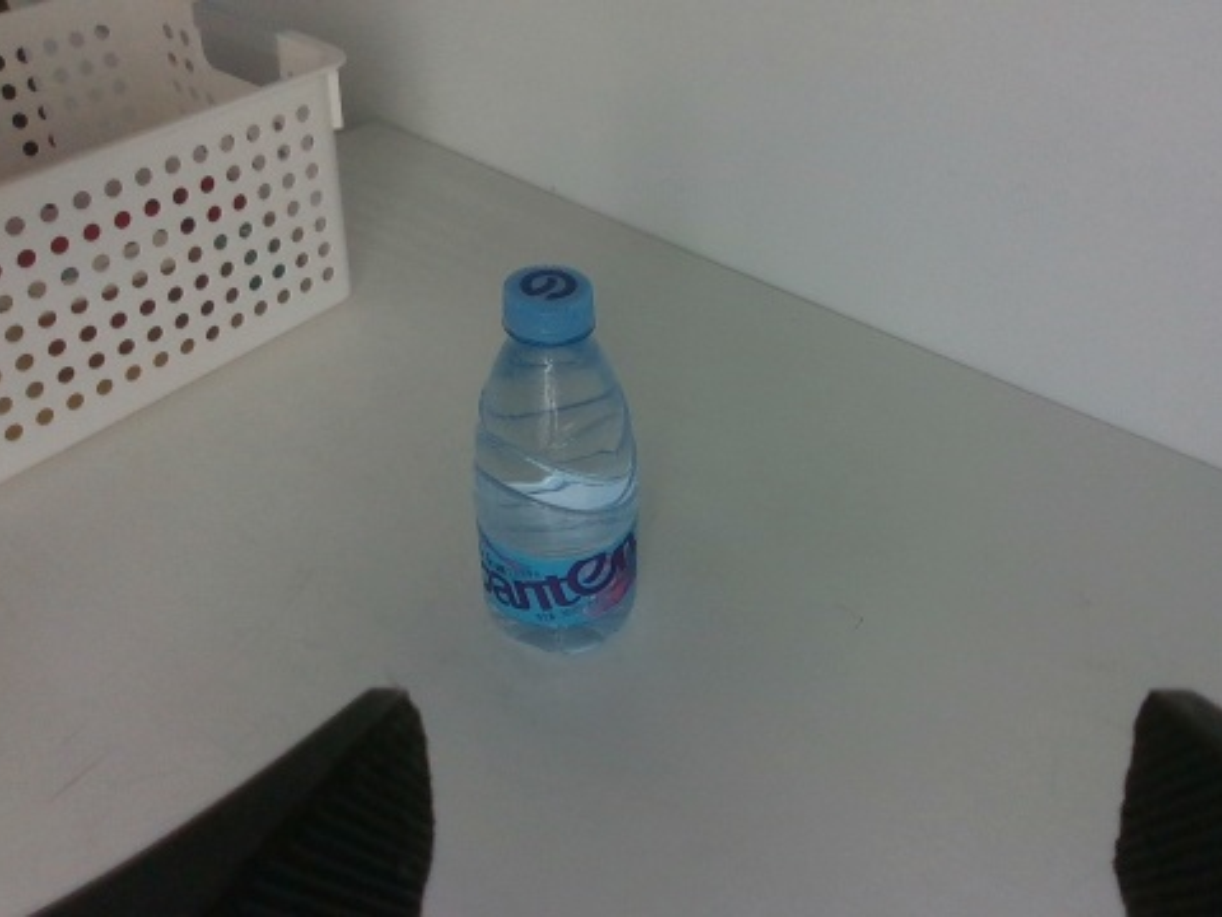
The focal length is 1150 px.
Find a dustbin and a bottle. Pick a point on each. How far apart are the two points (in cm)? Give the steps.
Dustbin: at (126, 255), depth ≈ 53.3 cm
Bottle: at (558, 472), depth ≈ 41.3 cm
Difference across the image ≈ 23.7 cm
Depth difference = 53.3 − 41.3 = 12.0 cm
Total distance = √(difference across the image² + depth difference²) = √(23.7² + 12.0²) = 26.6 cm
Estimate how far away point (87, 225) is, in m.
0.506
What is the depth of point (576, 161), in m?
0.766
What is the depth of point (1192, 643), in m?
0.504
